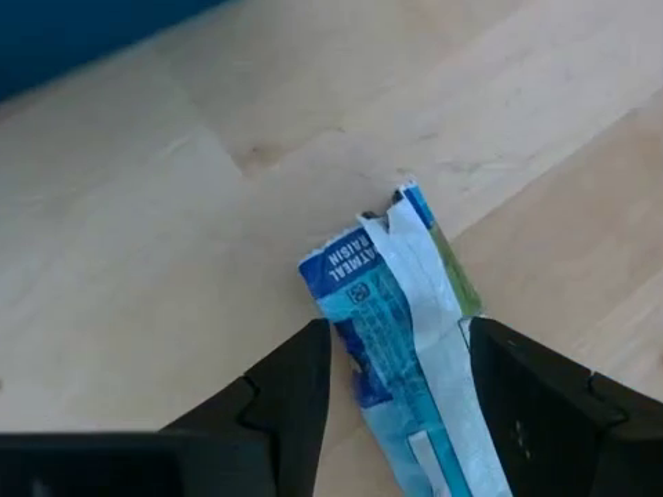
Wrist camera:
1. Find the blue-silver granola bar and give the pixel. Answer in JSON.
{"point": [386, 311]}
